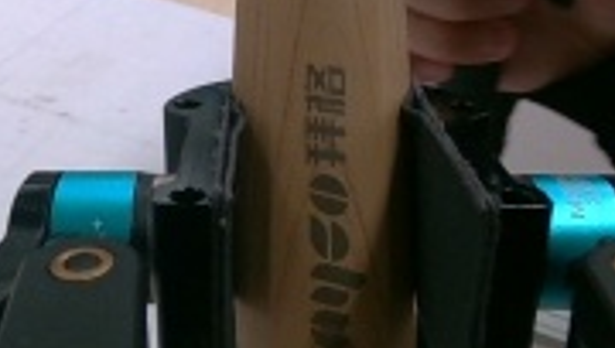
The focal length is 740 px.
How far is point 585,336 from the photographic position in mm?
75

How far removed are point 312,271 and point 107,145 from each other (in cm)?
30.5

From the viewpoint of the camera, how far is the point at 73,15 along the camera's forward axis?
488mm

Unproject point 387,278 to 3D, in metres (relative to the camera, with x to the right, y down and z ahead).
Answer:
(0.009, 0.012, 0.089)

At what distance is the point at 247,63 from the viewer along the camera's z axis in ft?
0.289

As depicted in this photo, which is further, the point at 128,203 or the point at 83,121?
the point at 83,121

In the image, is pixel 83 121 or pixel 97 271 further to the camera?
pixel 83 121

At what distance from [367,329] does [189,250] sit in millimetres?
25

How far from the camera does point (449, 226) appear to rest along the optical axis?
81 millimetres

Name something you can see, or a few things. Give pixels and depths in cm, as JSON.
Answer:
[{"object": "handle", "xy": [326, 46], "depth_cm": 8.7}]

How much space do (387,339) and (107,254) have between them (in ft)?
0.116

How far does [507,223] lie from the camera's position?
0.073 m

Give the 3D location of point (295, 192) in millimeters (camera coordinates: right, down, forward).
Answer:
(-2, 2, 88)

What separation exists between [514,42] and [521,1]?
0.019 metres

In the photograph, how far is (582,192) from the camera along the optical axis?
83mm

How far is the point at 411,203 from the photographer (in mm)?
91

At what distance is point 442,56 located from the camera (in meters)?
0.255
